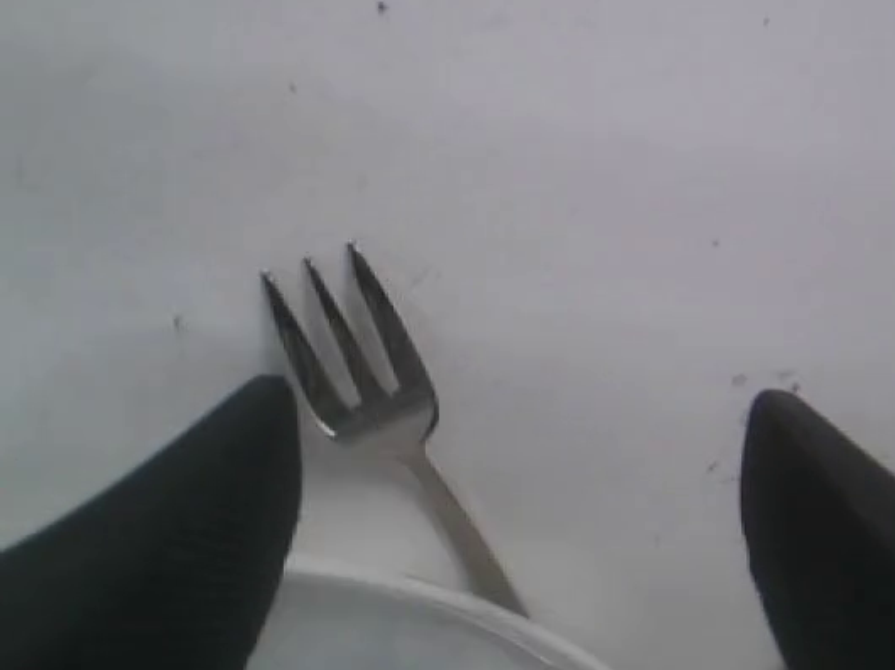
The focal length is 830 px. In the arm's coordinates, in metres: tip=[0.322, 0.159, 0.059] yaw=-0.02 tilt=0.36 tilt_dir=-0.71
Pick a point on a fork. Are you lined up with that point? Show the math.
Fork: at (395, 419)
Where the gripper would land: (450, 268)
Gap right in the image ≈ -0.013 m
Gap up in the image ≈ -0.034 m
Image right, in the arm's axes = (cos(yaw), sin(yaw)) = (cos(-0.02), sin(-0.02)) = (1.000, -0.020)
Image up, in the arm's axes = (-sin(yaw), cos(yaw)) = (0.020, 1.000)
Move = gap right * image right + gap up * image up = -0.013 * (1.000, -0.020) + (-0.034) * (0.020, 1.000) = (-0.014, -0.034) m
Target = tip + move = (0.322, 0.159) + (-0.014, -0.034) = (0.308, 0.125) m
Distance to move = sqrt((-0.014)^2 + (-0.034)^2) = 0.037 m
Lined up (within 0.02 m)? 0.037 >= 0.02, so no
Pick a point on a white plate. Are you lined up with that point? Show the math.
White plate: at (365, 642)
Where the gripper would land: (450, 268)
Gap right in the image ≈ -0.026 m
Gap up in the image ≈ -0.103 m
Image right, in the arm's axes = (cos(yaw), sin(yaw)) = (cos(-0.02), sin(-0.02)) = (1.000, -0.020)
Image up, in the arm's axes = (-sin(yaw), cos(yaw)) = (0.020, 1.000)
Move = gap right * image right + gap up * image up = -0.026 * (1.000, -0.020) + (-0.103) * (0.020, 1.000) = (-0.028, -0.102) m
Target = tip + move = (0.322, 0.159) + (-0.028, -0.102) = (0.294, 0.057) m
Distance to move = sqrt((-0.028)^2 + (-0.102)^2) = 0.106 m
Lined up (within 0.02 m)? 0.106 >= 0.02, so no
